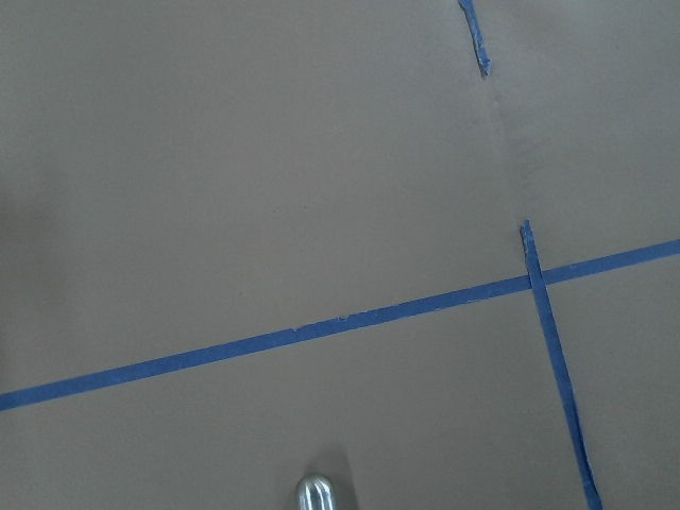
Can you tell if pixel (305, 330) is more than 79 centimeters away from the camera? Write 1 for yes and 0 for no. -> 0
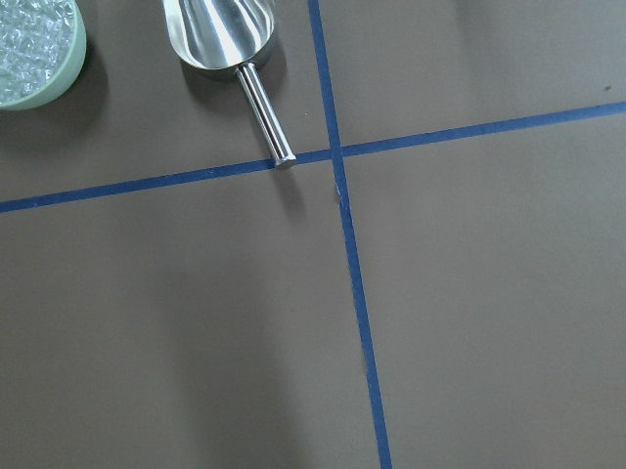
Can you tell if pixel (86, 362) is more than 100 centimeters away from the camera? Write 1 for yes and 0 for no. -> 0
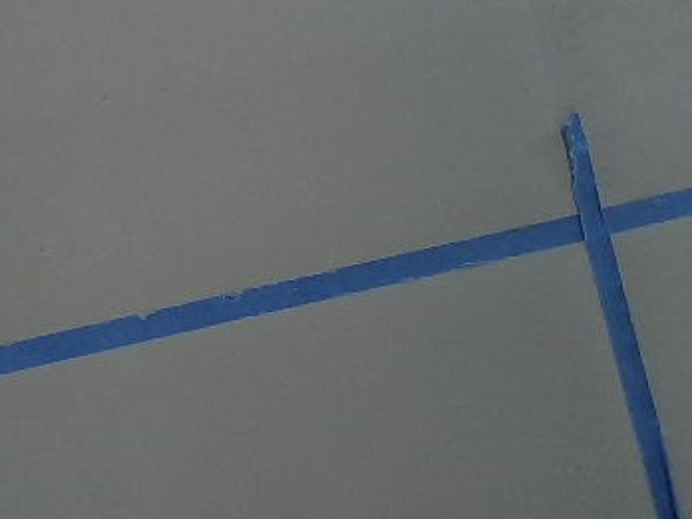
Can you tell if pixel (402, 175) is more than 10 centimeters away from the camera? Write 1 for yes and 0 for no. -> 1
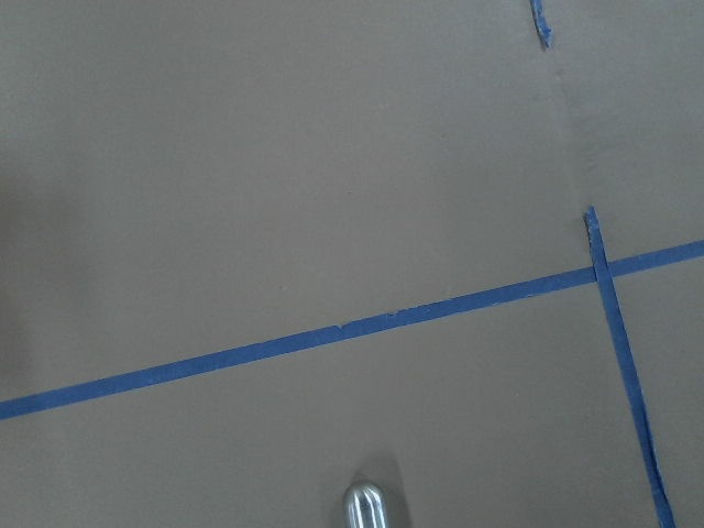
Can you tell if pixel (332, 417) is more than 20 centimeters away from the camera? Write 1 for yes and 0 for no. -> 1
